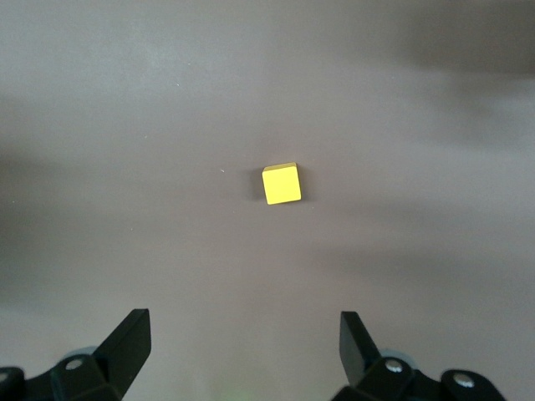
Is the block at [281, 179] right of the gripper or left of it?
My answer: right.

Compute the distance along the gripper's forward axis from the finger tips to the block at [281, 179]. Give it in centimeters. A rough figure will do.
It's 30 centimeters.

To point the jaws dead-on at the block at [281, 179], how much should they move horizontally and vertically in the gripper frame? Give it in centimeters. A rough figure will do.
Move 3 centimeters right and 6 centimeters up.

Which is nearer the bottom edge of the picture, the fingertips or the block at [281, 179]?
The fingertips are nearer the bottom of the picture than the block at [281, 179].

